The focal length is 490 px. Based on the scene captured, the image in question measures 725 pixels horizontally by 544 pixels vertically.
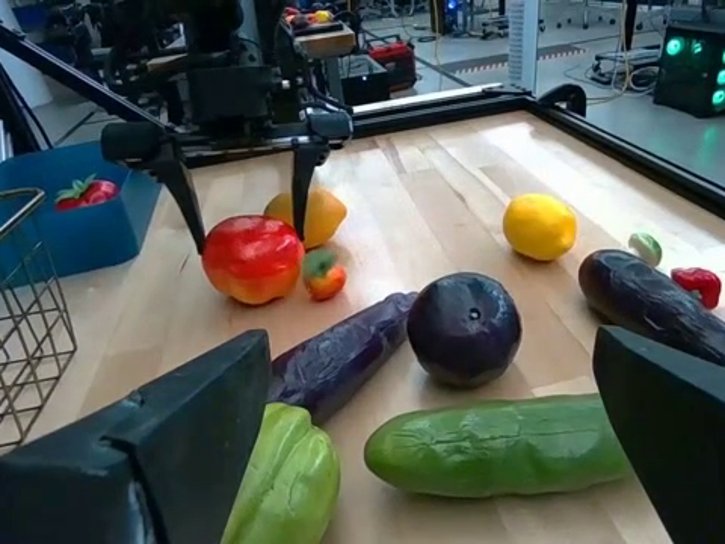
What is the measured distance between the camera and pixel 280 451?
0.697 ft

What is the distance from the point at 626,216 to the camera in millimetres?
435

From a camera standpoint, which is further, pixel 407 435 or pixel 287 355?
pixel 287 355

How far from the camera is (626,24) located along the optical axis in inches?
101.25

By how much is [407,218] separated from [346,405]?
241 millimetres

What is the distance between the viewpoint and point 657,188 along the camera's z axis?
475 mm

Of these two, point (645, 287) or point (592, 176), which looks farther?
point (592, 176)

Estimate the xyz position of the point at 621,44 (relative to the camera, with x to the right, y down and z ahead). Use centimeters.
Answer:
(146.2, -128.1, 268.3)

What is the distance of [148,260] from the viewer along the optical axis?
481 mm

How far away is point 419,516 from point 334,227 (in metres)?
0.28

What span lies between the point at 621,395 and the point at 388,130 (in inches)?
27.32

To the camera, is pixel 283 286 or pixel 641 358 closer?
pixel 641 358

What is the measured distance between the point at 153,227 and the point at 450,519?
0.45 meters

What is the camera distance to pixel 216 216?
0.55 metres

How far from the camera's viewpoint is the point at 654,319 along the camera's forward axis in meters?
0.28

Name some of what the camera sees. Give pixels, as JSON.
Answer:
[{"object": "table", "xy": [237, 336]}]

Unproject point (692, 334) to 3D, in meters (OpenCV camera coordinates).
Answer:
(0.185, 0.035, 0.265)

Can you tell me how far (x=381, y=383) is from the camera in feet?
1.00
